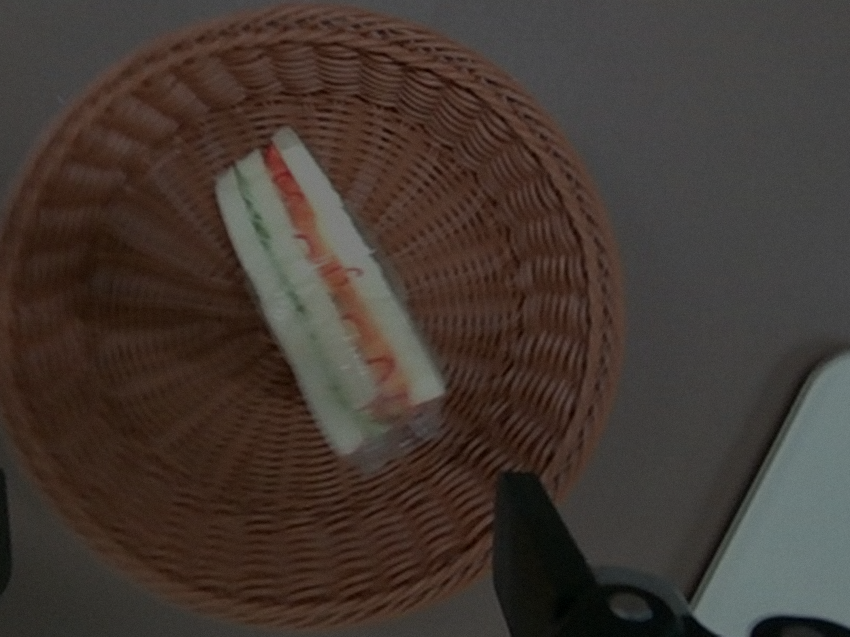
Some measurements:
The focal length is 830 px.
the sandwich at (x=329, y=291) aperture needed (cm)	5
